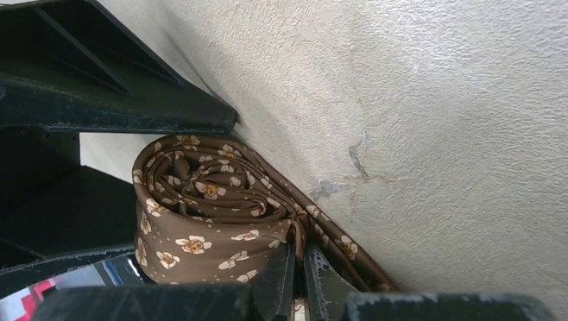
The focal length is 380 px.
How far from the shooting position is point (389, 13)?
96mm

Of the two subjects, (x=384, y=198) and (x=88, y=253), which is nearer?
(x=384, y=198)

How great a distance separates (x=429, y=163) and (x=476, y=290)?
41mm

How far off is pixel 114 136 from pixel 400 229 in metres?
0.226

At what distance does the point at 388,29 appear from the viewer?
0.321ft

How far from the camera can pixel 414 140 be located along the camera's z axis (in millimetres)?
104

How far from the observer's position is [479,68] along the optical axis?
85mm

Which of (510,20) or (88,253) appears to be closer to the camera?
(510,20)

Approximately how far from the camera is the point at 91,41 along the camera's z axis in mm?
156

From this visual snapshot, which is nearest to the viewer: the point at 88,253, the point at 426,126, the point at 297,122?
the point at 426,126

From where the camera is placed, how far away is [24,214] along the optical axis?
0.574 feet

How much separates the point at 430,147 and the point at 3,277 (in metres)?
0.170

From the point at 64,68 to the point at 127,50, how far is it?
0.084ft

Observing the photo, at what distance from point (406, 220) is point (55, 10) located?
14.8cm

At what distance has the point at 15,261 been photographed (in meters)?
0.158

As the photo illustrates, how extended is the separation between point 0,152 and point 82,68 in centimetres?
5.6

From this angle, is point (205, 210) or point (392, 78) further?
point (205, 210)

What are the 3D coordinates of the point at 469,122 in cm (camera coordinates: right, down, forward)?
(4.7, -0.9, 9.2)

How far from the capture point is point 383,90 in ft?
0.348

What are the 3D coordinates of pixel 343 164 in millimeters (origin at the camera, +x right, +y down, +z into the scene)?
(20, 1, 128)

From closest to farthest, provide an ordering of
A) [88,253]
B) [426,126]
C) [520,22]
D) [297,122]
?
[520,22]
[426,126]
[297,122]
[88,253]

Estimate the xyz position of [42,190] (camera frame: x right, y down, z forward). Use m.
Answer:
(-0.116, 0.014, 0.186)

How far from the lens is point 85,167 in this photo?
0.207 meters
